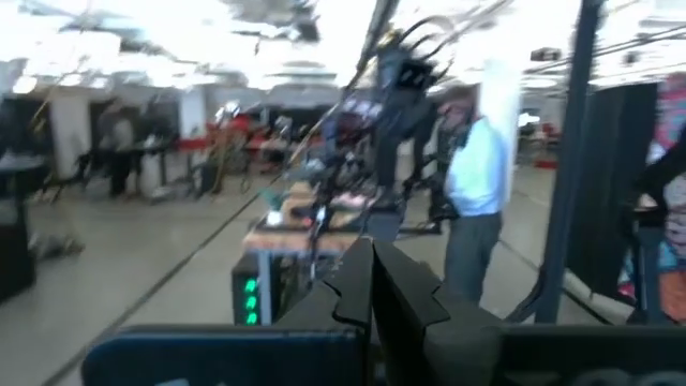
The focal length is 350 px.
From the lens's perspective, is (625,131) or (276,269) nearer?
(276,269)

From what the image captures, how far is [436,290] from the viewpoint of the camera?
0.072 metres

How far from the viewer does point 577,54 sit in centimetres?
64.0

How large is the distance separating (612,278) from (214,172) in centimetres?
514.9

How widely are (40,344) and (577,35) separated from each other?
11.016ft

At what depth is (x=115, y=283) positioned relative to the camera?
318.7cm

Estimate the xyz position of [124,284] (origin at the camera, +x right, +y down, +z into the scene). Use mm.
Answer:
(-2030, 819, 3169)

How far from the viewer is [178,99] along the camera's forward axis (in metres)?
5.140

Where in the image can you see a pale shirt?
(475, 183)

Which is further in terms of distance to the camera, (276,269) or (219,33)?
(219,33)

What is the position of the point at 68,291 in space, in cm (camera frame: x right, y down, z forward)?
(-246.4, 84.8, 305.1)

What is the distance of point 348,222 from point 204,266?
2.204 metres

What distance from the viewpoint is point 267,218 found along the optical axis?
6.747 ft

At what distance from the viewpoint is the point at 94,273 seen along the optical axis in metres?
3.357

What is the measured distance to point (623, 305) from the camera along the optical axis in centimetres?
289.1

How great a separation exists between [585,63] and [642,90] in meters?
2.592

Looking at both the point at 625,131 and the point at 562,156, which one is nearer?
the point at 562,156

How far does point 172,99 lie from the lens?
201.74 inches
